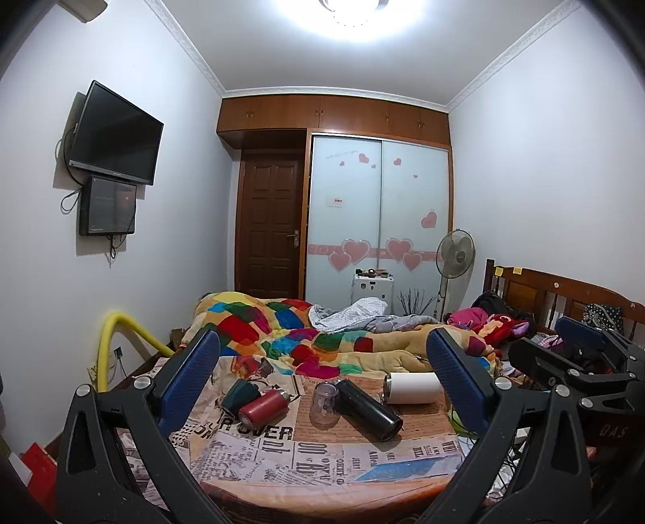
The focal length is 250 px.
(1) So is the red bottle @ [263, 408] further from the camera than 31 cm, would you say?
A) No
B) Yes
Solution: B
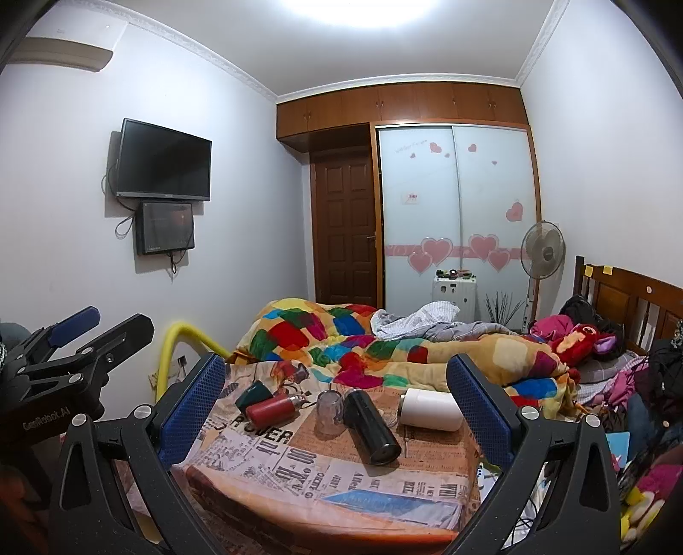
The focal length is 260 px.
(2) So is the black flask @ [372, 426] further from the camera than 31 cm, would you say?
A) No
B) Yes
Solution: B
